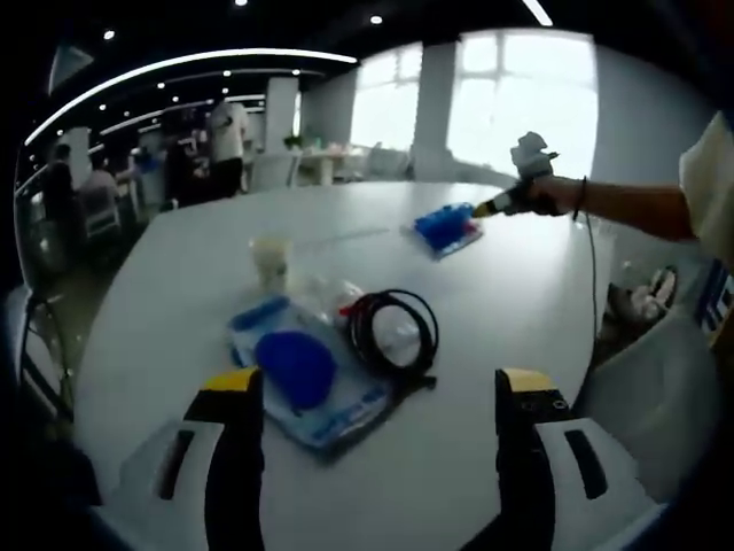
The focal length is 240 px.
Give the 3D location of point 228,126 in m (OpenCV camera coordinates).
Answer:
(-1.448, -1.399, 1.760)

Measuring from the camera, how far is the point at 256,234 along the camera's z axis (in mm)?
550

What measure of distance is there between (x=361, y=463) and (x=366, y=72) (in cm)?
489.3

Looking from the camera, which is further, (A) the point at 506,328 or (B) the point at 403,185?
(B) the point at 403,185

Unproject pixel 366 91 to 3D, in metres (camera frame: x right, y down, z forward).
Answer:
(-0.178, -3.159, 3.481)

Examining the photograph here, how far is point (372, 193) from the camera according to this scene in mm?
1013

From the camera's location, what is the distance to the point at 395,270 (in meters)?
0.46

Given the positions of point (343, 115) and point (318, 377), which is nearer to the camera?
point (318, 377)

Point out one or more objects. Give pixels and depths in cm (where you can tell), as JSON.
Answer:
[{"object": "small pale paper cup", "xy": [271, 257], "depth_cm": 32.7}, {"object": "white desk", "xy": [516, 299], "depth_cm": 40.8}, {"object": "flat clear plastic pouch", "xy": [326, 426]}, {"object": "blue plastic packet", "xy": [446, 227], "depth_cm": 39.1}, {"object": "crumpled clear bottle", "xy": [327, 296]}, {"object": "coiled black cable", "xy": [393, 330]}]

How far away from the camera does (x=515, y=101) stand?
1.74 meters

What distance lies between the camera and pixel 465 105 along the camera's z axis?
222.5 cm

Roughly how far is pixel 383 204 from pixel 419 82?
116.04 inches

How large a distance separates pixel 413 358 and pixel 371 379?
58 mm

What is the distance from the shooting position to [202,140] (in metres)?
1.83

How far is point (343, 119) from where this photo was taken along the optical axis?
13.696ft

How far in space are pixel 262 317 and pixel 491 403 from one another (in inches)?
11.78

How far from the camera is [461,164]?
2514 millimetres

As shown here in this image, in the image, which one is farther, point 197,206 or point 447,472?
point 197,206
